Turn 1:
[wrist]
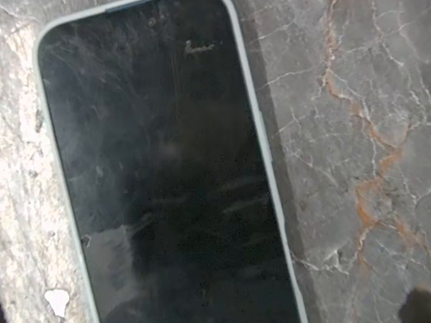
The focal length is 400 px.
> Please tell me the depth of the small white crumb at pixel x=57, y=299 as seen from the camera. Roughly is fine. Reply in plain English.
Roughly 16 centimetres from the viewpoint.
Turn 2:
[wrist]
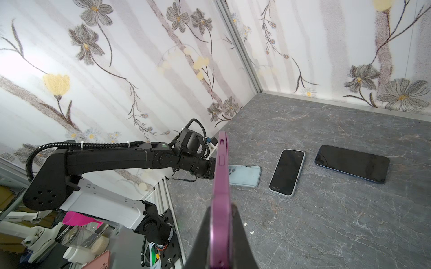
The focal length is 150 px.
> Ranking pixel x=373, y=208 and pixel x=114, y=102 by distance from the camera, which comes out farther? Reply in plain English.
Pixel x=114, y=102, it's more distant.
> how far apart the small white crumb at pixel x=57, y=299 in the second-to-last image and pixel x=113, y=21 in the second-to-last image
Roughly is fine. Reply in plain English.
The distance is about 10 centimetres.
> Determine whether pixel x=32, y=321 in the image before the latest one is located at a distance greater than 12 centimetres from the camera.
yes
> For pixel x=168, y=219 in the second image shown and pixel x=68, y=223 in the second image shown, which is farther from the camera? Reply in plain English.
That would be pixel x=68, y=223 in the second image shown.
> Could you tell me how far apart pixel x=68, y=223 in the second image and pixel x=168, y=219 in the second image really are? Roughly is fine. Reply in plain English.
55 centimetres or so.
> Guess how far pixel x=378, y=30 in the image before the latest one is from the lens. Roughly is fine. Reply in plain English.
Pixel x=378, y=30 in the image before the latest one sits about 15 centimetres away.
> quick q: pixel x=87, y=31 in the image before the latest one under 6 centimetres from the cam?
no
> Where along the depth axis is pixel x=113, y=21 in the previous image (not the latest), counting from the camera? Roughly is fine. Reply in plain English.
Approximately 14 centimetres.
